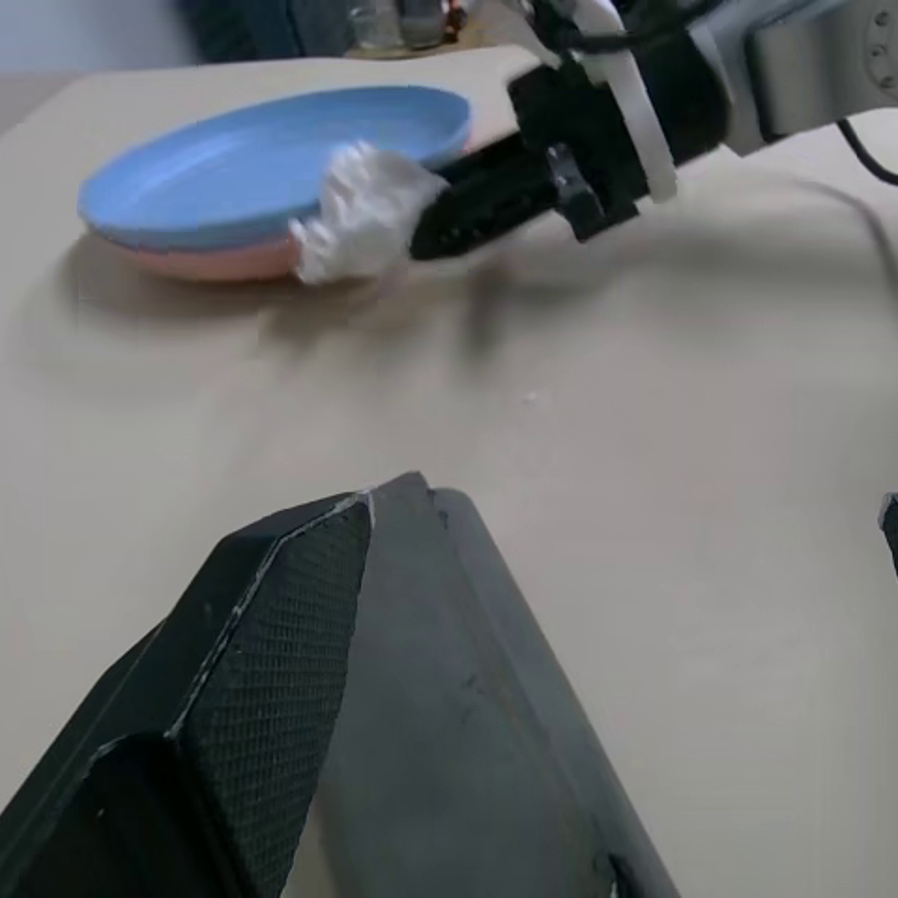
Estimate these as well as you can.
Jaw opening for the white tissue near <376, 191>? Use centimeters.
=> Approximately 3.8 cm.
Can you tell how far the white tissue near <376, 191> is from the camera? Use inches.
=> Approximately 11.3 in.
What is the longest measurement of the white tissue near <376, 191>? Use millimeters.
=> Approximately 59 mm.
